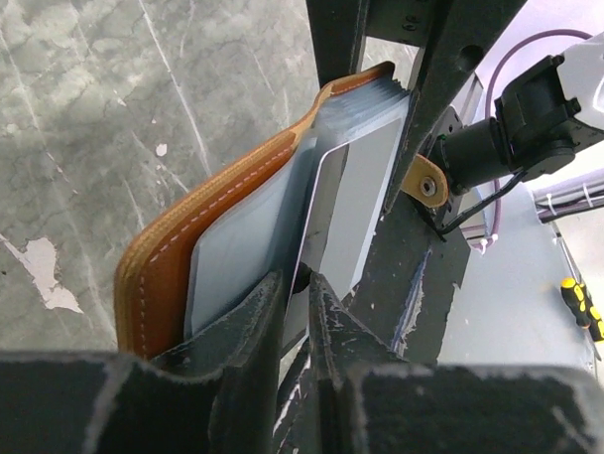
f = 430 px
How far from the camera would you say the surface at (192,58) is (cm)? 25.3
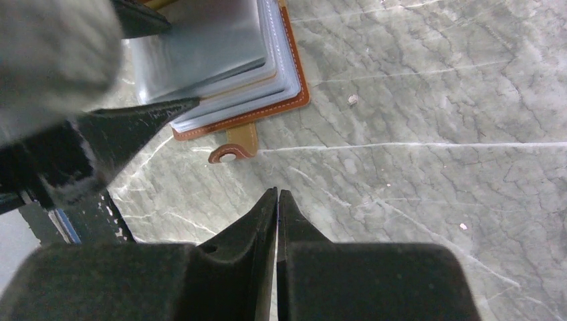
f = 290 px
How far from the camera would you say the surface at (189,54) is (cm)? 16.6
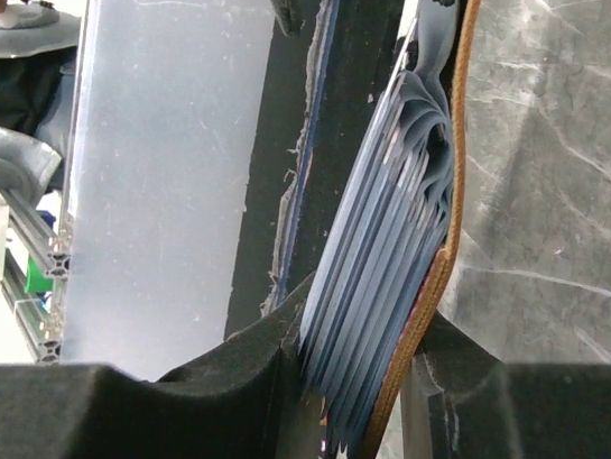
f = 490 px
How far from the camera would you say the surface at (182,61) is (cm)? 42.2
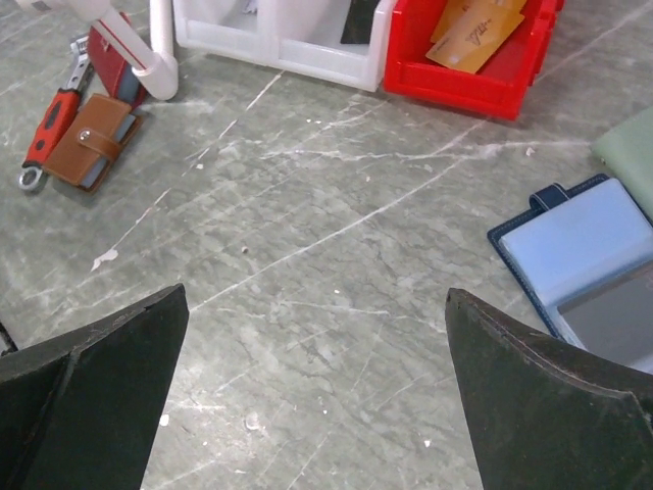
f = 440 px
How far from the camera would you say the surface at (4,157) is (cm)? 54.2
